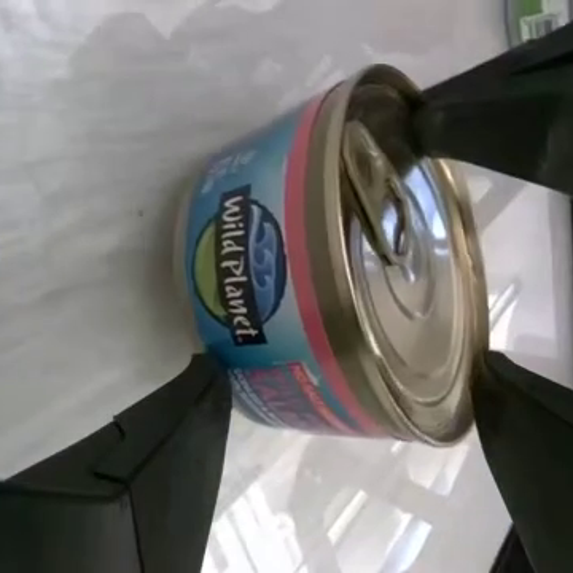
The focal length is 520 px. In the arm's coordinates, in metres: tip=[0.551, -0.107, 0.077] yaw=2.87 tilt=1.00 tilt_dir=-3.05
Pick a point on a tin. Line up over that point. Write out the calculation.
Tin: pixel (331, 257)
Spot straight below the gripper: (349, 381)
Offset right in the picture ≈ -0.017 m
Offset up in the picture ≈ 0.025 m
Picture right, in the arm's axes = (cos(yaw), sin(yaw)) = (cos(2.87), sin(2.87)) = (-0.963, 0.268)
Picture up, in the arm's axes = (-sin(yaw), cos(yaw)) = (-0.268, -0.963)
Move = offset right × picture right + offset up × picture up = -0.017 × (-0.963, 0.268) + 0.025 × (-0.268, -0.963) = (0.010, -0.029) m
Target = tip + move = (0.551, -0.107) + (0.010, -0.029) = (0.561, -0.136) m
Distance to move = √(0.010² + (-0.029)²) = 0.031 m
Already lined up (within 0.02 m)? 0.031 ≥ 0.02, so no
